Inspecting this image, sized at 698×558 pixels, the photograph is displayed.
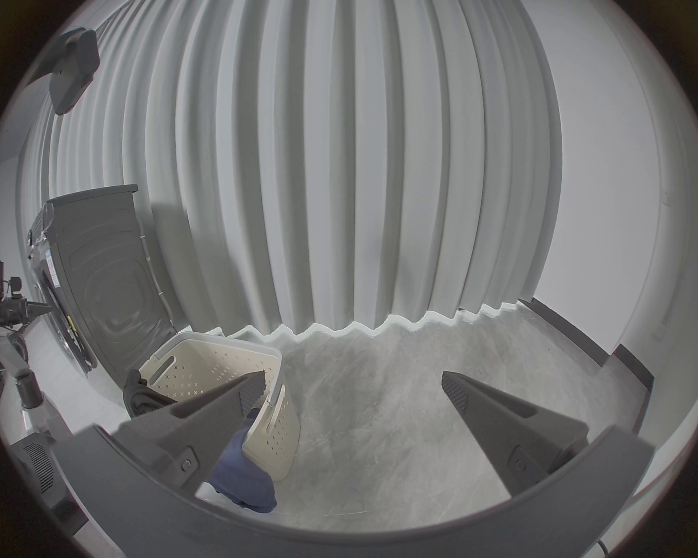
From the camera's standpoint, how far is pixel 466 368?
0.71 metres

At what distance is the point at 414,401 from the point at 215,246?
1.04 m

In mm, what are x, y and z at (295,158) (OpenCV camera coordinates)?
(-207, -466, 644)

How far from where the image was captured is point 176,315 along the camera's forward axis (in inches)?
31.85

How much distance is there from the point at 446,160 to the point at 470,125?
22.8 centimetres

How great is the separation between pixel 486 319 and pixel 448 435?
32.02 inches

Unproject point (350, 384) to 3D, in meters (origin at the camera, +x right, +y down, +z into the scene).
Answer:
(0.004, 0.415, 0.682)

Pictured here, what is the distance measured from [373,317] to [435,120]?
0.94m

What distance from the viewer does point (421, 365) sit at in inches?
29.75

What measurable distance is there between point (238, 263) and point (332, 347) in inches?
23.23

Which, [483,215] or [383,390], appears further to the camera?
[483,215]

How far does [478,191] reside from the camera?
0.71 m

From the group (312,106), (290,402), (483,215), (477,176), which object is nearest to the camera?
(290,402)

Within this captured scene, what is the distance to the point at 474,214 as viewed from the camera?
0.76 meters

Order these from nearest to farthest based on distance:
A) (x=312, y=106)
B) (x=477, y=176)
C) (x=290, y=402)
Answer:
(x=290, y=402) < (x=312, y=106) < (x=477, y=176)

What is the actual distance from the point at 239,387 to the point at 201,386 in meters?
0.65

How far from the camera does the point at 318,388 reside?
668 millimetres

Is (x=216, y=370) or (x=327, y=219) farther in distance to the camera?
(x=327, y=219)

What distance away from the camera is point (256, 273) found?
0.78m

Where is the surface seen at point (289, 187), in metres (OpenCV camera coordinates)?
(-0.230, -0.351, 0.666)

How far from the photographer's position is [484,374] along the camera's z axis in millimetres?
661

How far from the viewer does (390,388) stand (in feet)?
2.17
